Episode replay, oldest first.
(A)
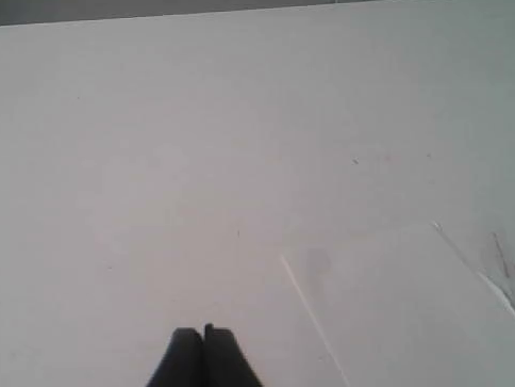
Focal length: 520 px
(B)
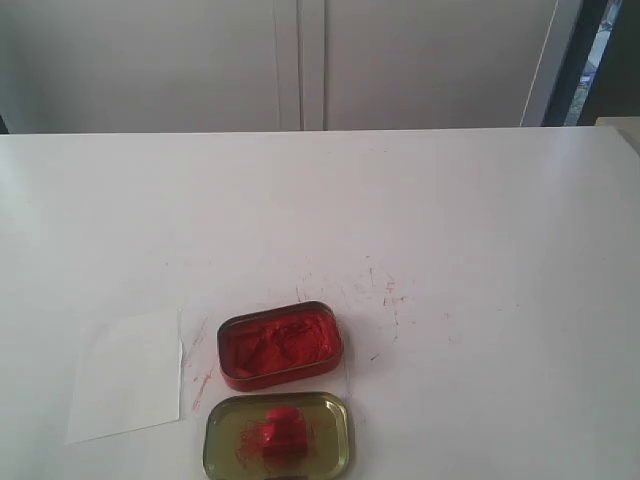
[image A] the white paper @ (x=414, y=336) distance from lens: 278 millimeters.
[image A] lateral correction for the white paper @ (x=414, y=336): Right by 113 millimeters.
